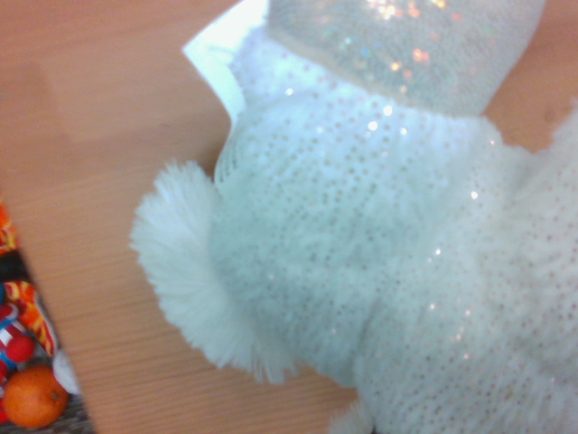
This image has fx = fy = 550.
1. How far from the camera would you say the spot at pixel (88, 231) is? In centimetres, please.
19.1 cm
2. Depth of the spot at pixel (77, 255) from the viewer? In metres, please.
0.194 m
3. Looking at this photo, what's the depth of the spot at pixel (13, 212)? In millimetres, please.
190 mm
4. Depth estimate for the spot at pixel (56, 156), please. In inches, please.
7.3 in
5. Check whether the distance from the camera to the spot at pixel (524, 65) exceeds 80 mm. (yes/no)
yes
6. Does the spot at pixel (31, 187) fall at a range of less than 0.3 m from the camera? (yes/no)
yes
